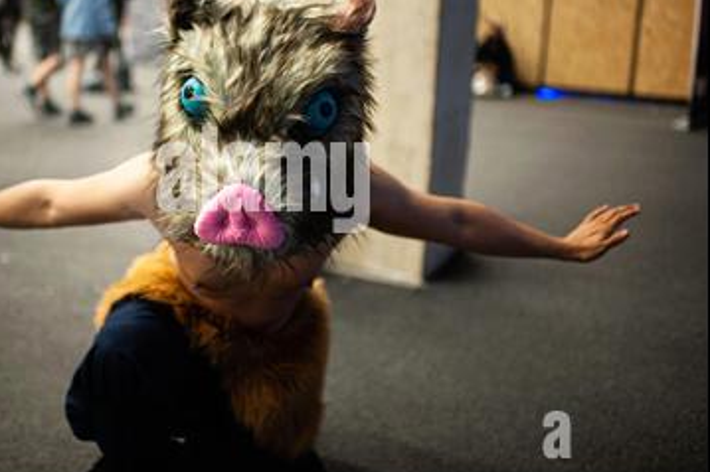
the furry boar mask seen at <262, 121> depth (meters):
1.883
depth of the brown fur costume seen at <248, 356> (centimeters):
242.8
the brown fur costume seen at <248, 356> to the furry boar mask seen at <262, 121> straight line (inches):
27.1
